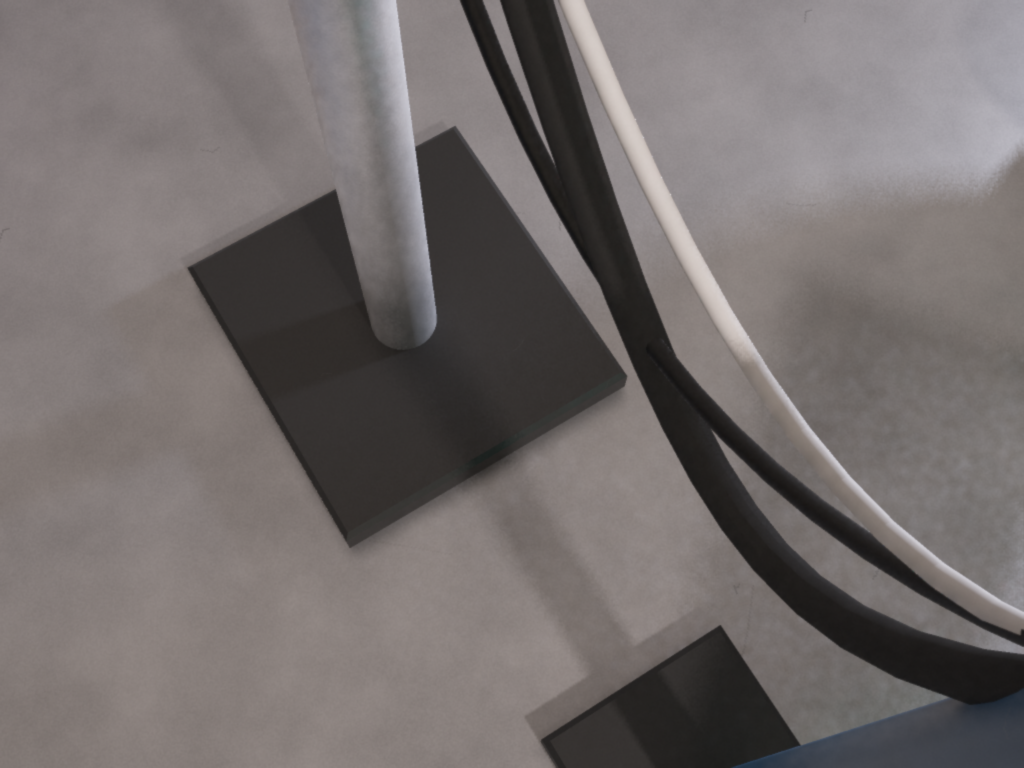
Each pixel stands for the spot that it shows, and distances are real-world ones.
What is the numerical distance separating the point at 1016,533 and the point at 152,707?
0.308 meters

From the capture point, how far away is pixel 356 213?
36.5 cm

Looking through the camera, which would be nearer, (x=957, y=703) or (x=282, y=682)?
(x=957, y=703)

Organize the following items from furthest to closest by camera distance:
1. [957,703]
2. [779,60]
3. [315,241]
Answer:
[779,60]
[315,241]
[957,703]

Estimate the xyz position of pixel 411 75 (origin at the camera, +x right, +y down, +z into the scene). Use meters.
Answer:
(-0.041, -0.125, 0.519)

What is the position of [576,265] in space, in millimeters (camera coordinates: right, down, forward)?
(25, -46, 491)

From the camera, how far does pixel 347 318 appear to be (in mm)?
467

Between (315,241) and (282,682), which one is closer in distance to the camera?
(282,682)

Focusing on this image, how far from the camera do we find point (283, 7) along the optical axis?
530 mm

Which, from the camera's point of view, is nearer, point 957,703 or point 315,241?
point 957,703

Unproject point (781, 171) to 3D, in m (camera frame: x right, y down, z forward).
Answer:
(0.107, -0.084, 0.505)

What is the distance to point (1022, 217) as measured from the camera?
499 mm

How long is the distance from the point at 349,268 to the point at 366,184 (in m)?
0.129

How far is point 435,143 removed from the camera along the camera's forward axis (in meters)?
0.491

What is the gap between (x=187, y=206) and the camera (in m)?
0.498

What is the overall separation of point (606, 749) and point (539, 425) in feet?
0.371

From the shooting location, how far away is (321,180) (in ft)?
1.649

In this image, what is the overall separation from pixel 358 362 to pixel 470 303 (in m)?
0.046

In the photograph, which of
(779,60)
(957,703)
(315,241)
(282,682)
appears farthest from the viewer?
(779,60)

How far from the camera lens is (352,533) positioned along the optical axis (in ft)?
1.446

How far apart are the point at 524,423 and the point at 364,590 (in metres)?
0.081

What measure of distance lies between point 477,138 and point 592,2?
0.080m

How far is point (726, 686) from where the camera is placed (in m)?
0.423
